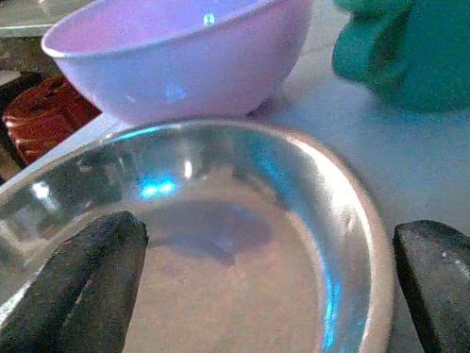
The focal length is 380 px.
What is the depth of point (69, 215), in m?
0.181
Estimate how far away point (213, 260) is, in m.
0.144
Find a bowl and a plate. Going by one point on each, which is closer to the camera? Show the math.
Bowl: pixel (183, 58), depth ~ 15.9 cm
Plate: pixel (232, 284), depth ~ 13.4 cm
Comparison: 13.4 < 15.9
Answer: plate
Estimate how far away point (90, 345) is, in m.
0.066
